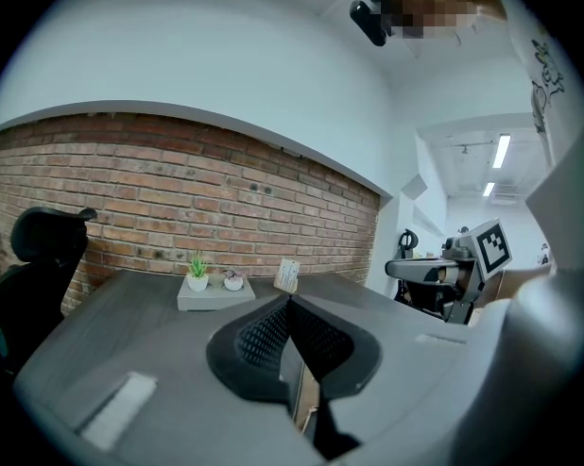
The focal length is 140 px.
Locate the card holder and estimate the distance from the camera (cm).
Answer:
[286, 275], 62.4 cm

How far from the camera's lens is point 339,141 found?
0.686 metres

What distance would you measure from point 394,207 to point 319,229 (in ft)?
2.496

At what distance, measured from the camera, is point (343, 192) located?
92.9 cm

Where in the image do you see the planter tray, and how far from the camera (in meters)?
[213, 297], 0.377 meters

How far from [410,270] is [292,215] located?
2.089 ft

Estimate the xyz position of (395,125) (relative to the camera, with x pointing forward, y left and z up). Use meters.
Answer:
(0.996, -1.001, 1.021)

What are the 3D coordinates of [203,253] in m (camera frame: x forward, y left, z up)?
(0.562, 0.384, -0.091)

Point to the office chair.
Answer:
[38,263]

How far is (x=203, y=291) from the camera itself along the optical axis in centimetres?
38.6

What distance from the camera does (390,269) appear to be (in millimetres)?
176

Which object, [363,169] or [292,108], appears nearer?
[292,108]

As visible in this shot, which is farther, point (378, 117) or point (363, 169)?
point (378, 117)

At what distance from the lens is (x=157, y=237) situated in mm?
457

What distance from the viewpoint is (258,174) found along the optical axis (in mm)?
637

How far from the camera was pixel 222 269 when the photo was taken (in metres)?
0.610

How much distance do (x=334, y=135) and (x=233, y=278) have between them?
2.729 ft

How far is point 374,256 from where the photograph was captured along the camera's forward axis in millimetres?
1197

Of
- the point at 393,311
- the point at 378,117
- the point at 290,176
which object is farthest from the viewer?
the point at 378,117

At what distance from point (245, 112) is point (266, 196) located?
377 mm
